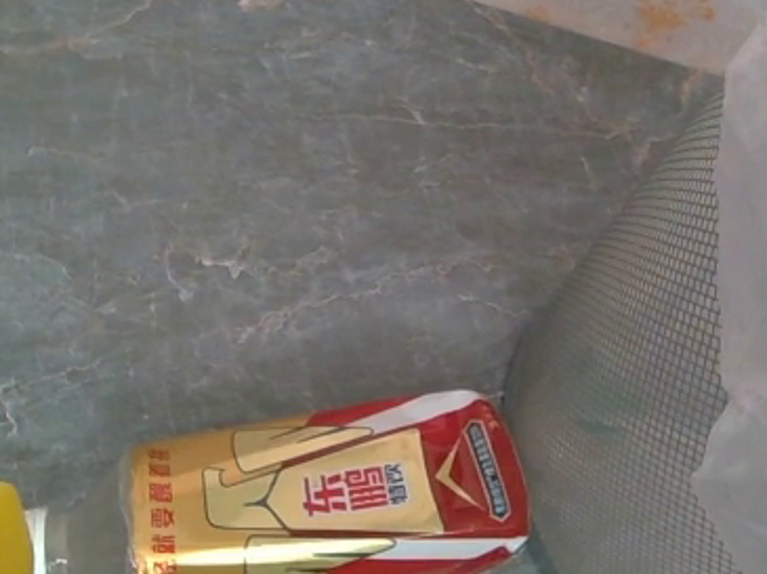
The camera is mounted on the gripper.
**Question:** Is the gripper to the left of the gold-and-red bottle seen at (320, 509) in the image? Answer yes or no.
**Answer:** no

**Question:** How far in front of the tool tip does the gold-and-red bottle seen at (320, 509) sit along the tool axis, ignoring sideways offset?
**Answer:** approximately 140 millimeters

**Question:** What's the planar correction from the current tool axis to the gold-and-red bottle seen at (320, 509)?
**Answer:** left by 40 millimeters / down by 140 millimeters

